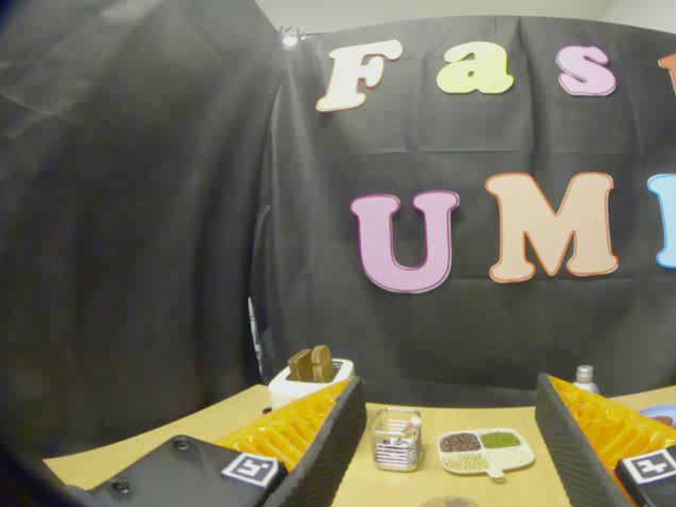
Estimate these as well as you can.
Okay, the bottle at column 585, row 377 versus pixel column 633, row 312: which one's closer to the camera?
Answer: The bottle at column 585, row 377
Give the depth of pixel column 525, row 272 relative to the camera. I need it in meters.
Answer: Around 0.768 m
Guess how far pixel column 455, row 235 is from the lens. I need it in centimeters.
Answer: Around 86.2 cm
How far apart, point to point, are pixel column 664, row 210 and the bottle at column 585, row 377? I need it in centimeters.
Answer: Around 63.0 cm
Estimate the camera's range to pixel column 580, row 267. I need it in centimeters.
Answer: Around 70.6 cm
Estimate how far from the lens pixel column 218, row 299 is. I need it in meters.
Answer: Around 0.883 m
